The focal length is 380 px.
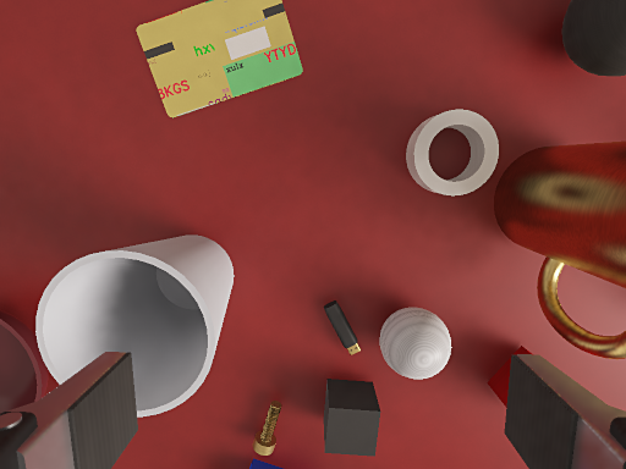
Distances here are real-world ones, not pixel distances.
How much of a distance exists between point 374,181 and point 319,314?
0.312 ft

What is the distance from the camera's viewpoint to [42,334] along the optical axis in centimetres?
15.8

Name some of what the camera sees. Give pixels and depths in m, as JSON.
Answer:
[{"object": "plug", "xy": [341, 326], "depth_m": 0.247}, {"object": "card", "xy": [219, 51], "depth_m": 0.222}, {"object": "cup", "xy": [139, 315], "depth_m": 0.219}, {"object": "block", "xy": [351, 418], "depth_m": 0.232}, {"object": "mug", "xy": [570, 225], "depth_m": 0.168}, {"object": "bolt", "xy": [267, 432], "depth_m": 0.258}]

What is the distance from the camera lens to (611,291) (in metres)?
0.250

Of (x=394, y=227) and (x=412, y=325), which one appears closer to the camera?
(x=412, y=325)

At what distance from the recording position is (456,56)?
223 millimetres

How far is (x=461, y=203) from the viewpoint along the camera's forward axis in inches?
9.42

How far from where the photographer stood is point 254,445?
259 mm

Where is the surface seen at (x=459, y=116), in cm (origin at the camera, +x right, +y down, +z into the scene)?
(8.2, -6.6, 21.1)

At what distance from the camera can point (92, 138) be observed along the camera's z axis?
232mm

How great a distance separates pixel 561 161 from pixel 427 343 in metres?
0.117

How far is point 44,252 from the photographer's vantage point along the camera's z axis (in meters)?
0.246

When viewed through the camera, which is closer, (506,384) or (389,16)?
(389,16)

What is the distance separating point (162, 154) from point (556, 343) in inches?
11.37

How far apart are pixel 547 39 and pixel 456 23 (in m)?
0.054

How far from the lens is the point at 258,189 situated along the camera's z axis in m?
0.238

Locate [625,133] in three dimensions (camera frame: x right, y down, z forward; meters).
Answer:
(0.191, -0.062, 0.231)
